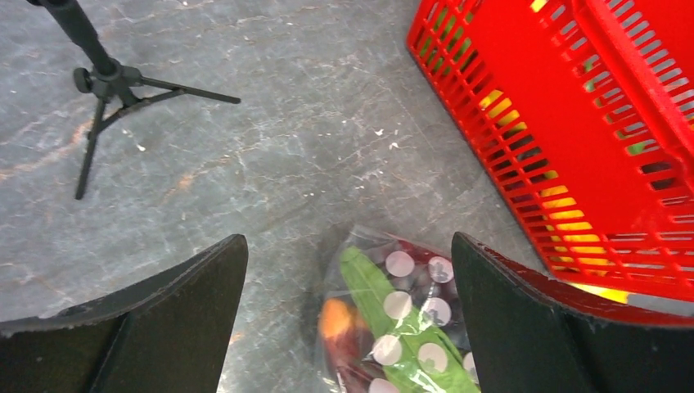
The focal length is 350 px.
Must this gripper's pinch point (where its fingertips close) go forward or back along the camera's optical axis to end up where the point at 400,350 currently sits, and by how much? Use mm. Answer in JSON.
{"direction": "forward", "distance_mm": 156}

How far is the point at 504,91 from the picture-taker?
36.3cm

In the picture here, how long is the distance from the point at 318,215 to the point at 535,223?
0.859ft

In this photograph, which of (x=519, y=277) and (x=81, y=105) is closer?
(x=519, y=277)

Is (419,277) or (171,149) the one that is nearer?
(419,277)

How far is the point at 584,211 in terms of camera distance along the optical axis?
352 mm

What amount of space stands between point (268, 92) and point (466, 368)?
0.356 metres

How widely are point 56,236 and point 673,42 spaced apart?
0.733 meters

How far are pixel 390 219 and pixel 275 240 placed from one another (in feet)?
0.446

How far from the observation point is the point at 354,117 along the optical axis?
1.443 feet

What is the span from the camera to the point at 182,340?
9.4cm

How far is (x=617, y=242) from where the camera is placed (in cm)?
33.9

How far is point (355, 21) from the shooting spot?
47.3cm

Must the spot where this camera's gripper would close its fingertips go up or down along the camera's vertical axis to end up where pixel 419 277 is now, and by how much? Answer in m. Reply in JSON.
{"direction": "down", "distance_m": 0.056}

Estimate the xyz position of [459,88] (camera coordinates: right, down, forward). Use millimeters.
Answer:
(130, -133, 430)

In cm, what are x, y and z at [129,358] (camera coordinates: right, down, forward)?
(-4.5, 3.3, 7.1)

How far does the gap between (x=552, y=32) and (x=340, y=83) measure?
23.9 centimetres

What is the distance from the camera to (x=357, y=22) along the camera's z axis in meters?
0.473

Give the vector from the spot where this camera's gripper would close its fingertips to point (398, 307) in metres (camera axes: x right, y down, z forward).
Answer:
(0.043, 0.079, 0.165)

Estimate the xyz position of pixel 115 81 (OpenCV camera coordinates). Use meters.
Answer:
(-0.209, -0.102, 0.309)

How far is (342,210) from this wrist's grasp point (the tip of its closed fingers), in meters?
0.259

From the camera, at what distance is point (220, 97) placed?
397mm

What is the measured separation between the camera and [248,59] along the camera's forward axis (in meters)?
0.421

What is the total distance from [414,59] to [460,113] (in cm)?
10.4

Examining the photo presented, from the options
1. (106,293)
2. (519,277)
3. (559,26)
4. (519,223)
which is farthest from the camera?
(519,223)

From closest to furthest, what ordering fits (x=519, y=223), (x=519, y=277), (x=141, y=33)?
(x=519, y=277) → (x=141, y=33) → (x=519, y=223)
